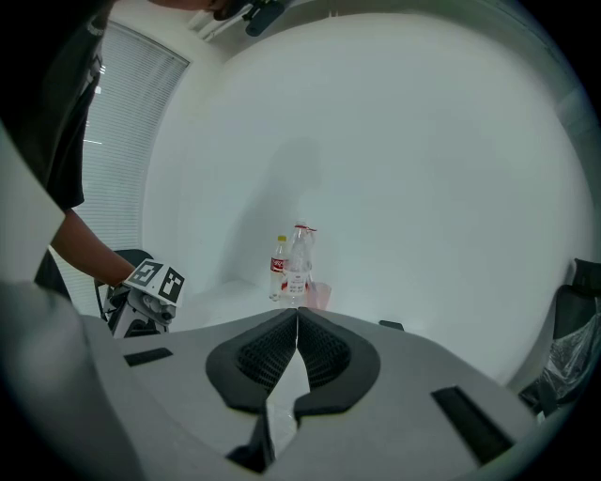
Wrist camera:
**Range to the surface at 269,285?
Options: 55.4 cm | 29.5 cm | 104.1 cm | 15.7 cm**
55.4 cm

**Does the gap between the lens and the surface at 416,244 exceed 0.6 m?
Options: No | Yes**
No

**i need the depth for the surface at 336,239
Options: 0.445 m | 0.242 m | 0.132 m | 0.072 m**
0.445 m

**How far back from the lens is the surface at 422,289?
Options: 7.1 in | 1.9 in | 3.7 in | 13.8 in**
13.8 in

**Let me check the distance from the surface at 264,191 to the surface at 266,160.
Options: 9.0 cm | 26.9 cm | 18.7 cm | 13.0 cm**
13.0 cm

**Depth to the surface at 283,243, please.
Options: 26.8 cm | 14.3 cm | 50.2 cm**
50.2 cm

